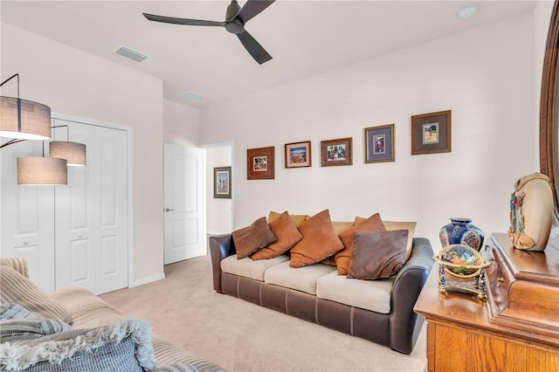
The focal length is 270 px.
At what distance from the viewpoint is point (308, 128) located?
3.91m

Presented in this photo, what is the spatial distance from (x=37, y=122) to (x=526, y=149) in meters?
3.90

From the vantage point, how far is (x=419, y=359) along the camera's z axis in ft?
6.39

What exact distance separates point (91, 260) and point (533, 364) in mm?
3904

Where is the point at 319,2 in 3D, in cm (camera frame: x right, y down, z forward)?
(35, -160, 234)

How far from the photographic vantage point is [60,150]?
256 centimetres

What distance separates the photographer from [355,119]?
349 cm

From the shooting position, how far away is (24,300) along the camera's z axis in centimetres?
131

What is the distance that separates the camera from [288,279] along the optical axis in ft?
8.63

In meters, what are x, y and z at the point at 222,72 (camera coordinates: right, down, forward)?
(-0.80, -1.57, 3.73)

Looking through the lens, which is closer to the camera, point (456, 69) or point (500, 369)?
point (500, 369)

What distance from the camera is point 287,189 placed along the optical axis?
412 centimetres

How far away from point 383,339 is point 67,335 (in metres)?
2.13

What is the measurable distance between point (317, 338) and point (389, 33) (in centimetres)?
306

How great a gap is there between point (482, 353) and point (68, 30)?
400cm

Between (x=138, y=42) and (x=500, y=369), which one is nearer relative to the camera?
(x=500, y=369)

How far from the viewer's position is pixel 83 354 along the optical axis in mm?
569

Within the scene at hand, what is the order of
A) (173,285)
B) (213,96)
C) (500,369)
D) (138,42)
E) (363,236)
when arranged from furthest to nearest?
1. (213,96)
2. (173,285)
3. (138,42)
4. (363,236)
5. (500,369)

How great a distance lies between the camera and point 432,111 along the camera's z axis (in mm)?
2973

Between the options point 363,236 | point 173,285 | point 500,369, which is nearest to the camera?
point 500,369

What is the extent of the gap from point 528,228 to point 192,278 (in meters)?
3.77

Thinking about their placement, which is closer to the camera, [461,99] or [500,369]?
[500,369]

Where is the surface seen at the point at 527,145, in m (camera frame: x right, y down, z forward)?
(2.31, -0.38, 2.51)
